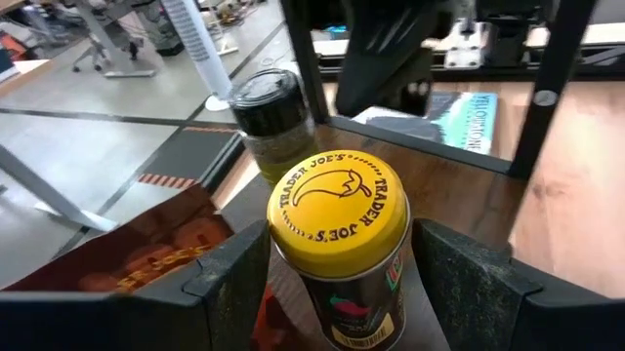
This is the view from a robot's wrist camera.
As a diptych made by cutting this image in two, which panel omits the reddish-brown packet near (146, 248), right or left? right
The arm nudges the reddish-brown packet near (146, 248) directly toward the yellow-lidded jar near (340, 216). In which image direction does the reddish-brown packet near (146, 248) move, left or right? right
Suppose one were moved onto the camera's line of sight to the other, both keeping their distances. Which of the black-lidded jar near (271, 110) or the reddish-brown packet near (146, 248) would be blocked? the black-lidded jar
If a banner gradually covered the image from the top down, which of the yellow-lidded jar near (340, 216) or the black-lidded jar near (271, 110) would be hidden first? the black-lidded jar
